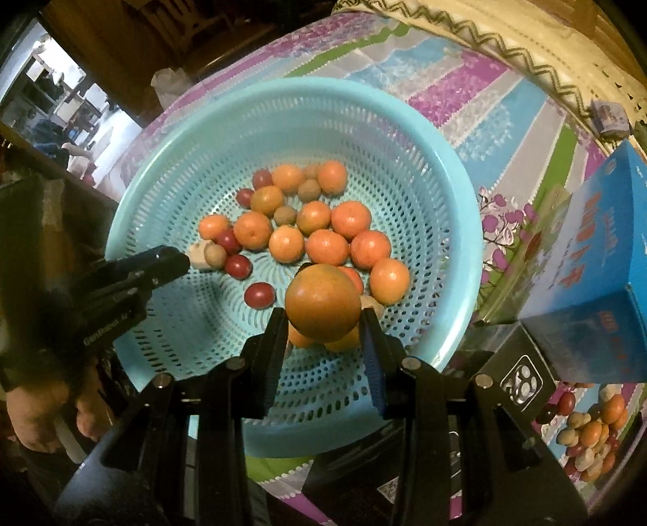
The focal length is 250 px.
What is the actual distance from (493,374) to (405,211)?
16.8 centimetres

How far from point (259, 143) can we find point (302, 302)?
0.252 metres

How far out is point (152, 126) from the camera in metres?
0.438

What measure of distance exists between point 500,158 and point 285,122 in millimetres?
300

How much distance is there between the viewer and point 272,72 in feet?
1.334

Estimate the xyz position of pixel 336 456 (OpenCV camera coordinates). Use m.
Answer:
(0.012, 0.145, 0.138)

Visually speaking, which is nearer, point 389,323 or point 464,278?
point 464,278

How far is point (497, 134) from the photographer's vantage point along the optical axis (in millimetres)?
276

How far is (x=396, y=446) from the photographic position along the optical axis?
4.47 inches

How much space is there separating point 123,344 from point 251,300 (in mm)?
143

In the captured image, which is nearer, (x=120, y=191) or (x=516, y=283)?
(x=516, y=283)

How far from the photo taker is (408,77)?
13.48 inches

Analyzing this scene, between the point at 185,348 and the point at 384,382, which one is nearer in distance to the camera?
the point at 384,382

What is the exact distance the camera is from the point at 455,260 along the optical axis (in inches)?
5.72

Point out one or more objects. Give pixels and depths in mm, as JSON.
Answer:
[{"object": "orange", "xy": [322, 301], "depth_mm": 106}, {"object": "striped bedspread", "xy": [477, 101], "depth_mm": 302}]

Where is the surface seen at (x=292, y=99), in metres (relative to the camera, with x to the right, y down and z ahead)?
(-0.029, -0.177, 0.237)

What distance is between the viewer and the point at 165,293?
250 mm

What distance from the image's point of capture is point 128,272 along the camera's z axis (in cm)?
15.6
